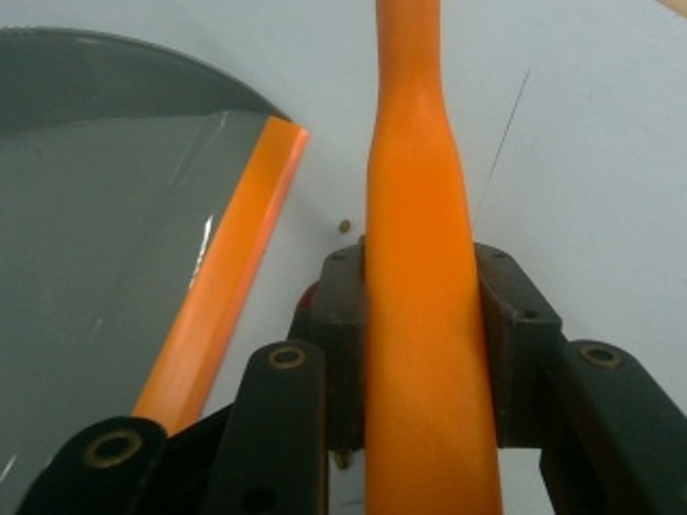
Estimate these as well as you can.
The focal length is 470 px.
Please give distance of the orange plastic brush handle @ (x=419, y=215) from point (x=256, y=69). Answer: 14.6cm
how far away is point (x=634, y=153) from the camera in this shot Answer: 19.3cm
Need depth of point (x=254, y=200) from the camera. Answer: 17.5cm
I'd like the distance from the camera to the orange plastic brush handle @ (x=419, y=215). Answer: 9.9cm
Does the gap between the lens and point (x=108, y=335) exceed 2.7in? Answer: yep
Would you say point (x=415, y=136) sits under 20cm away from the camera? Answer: yep
